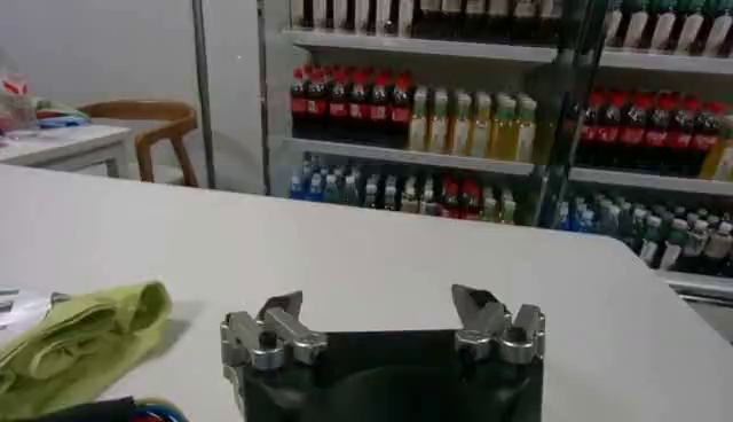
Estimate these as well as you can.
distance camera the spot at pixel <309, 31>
1.26 m
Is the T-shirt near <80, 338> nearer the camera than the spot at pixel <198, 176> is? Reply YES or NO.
YES
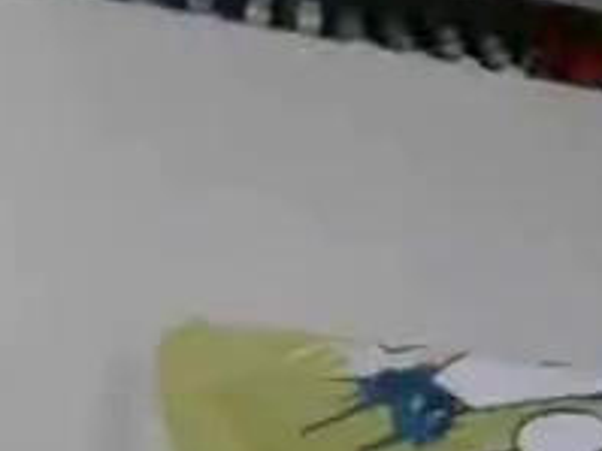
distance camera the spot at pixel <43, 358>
0.27 m
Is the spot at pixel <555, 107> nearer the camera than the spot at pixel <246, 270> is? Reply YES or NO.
NO
